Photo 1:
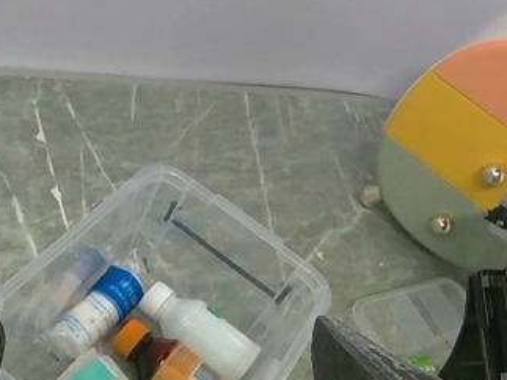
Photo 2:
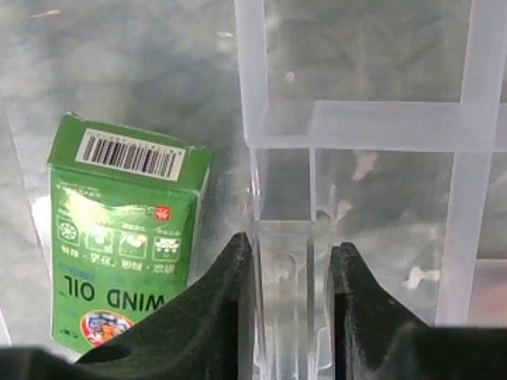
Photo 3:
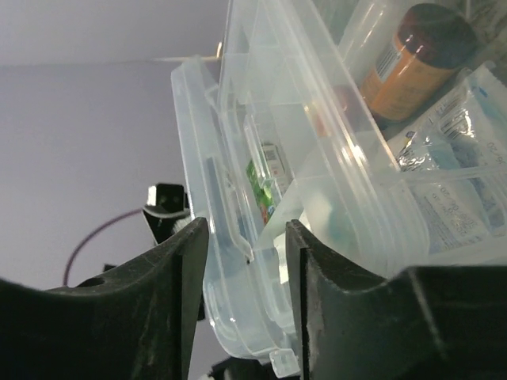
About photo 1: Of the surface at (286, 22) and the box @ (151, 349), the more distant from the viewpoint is the surface at (286, 22).
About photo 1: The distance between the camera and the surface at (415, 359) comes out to 600 millimetres.
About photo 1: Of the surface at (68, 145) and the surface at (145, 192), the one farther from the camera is the surface at (68, 145).
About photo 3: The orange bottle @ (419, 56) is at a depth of 188 millimetres.
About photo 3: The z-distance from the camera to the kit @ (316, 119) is 128 millimetres.
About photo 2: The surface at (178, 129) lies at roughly 153 millimetres from the camera.
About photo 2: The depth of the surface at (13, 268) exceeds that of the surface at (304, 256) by 41 millimetres.
